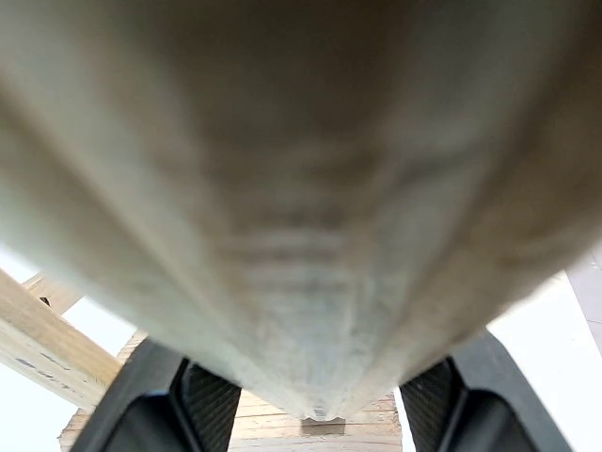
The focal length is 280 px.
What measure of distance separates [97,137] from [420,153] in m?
0.038

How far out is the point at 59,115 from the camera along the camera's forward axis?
3.2cm

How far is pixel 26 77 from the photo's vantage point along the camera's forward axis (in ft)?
0.097

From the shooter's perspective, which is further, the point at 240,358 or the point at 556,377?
the point at 556,377

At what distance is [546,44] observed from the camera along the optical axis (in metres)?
0.029

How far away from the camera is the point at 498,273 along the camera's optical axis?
0.046m

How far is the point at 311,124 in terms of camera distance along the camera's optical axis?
0.106ft

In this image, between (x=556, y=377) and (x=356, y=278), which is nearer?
(x=356, y=278)

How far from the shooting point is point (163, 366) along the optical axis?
0.183 feet

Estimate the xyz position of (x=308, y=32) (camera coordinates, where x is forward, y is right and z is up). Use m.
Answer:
(0.027, 0.000, 0.020)

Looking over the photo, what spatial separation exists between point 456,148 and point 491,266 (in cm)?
2.2

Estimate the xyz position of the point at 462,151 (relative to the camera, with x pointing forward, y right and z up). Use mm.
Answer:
(34, 18, 11)

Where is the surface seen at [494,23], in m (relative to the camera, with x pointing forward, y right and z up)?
(0.027, 0.018, 0.021)

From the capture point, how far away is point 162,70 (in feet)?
0.097

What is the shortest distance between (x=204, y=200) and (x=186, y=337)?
0.033m

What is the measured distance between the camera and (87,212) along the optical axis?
3.8 centimetres

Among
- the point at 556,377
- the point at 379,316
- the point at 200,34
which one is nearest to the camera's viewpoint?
the point at 200,34

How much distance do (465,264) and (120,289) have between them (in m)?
0.056

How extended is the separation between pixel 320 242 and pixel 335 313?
1.7 cm

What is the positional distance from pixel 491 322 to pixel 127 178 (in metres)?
0.066

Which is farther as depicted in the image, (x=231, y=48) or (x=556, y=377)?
(x=556, y=377)

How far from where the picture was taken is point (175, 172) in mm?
35

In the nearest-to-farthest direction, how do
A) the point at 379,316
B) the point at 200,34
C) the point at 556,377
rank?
the point at 200,34
the point at 379,316
the point at 556,377
